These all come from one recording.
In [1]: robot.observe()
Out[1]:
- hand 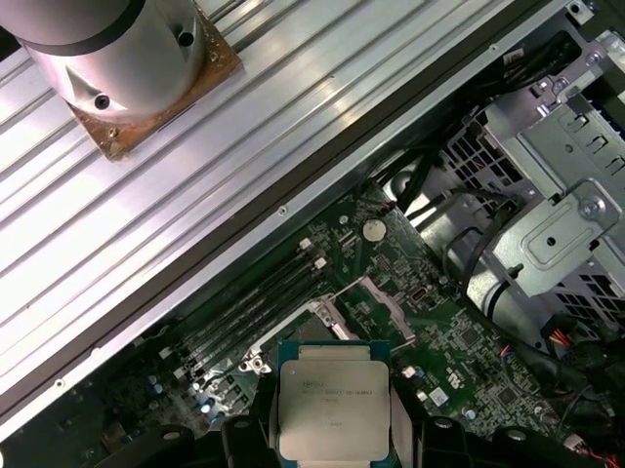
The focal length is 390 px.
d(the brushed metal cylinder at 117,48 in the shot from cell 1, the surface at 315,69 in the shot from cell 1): 17.5 centimeters.
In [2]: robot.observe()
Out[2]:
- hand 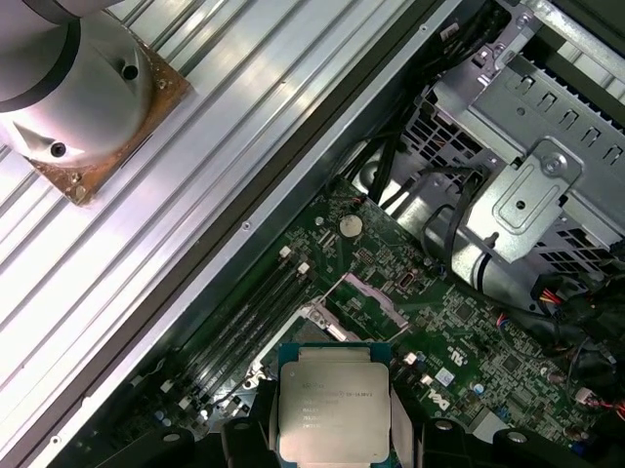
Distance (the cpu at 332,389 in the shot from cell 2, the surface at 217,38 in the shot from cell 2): 36.3 centimeters.
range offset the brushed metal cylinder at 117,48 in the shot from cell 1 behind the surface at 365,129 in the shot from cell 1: 9.0 centimeters.
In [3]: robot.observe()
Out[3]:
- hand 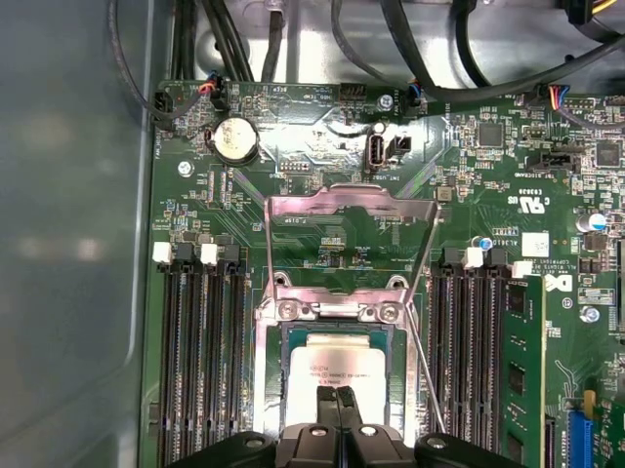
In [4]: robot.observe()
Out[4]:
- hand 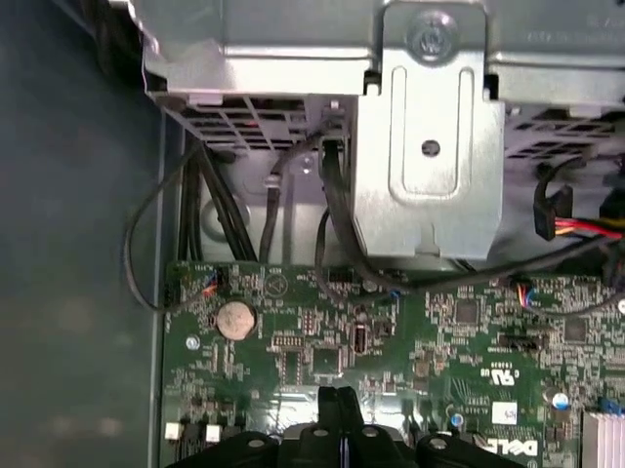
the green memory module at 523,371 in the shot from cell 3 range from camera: 16.0 centimeters.
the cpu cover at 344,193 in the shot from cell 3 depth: 12.5 centimeters.
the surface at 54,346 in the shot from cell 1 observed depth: 35.1 centimeters.
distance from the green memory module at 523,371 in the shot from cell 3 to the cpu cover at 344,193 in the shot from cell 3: 11.0 centimeters.
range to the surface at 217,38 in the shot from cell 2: 38.1 centimeters.
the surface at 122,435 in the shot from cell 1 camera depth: 30.7 centimeters.
